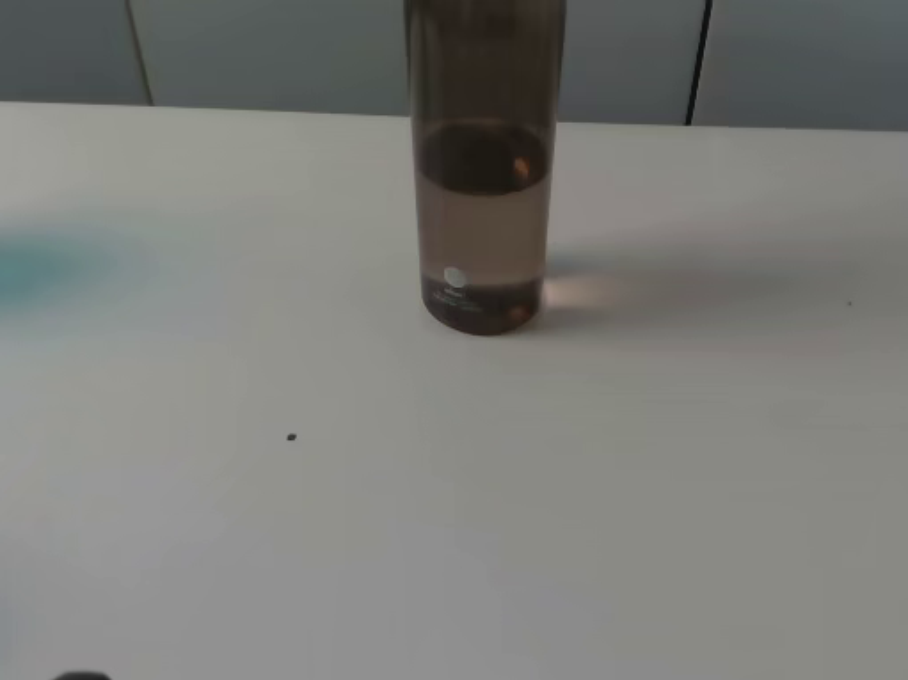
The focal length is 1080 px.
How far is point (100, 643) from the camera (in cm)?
39.4
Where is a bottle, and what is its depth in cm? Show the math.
Pixel: (485, 197)
Edge pixels: (414, 167), (549, 167)
Size in the image = 549 − 414 = 135 px
Real size ≈ 5.9 cm
Distance from the camera = focal length × real size / size in the image = 1080 × 5.9 / 135 = 47.2 cm
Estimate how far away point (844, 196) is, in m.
0.641
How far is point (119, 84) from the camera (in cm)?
80.1
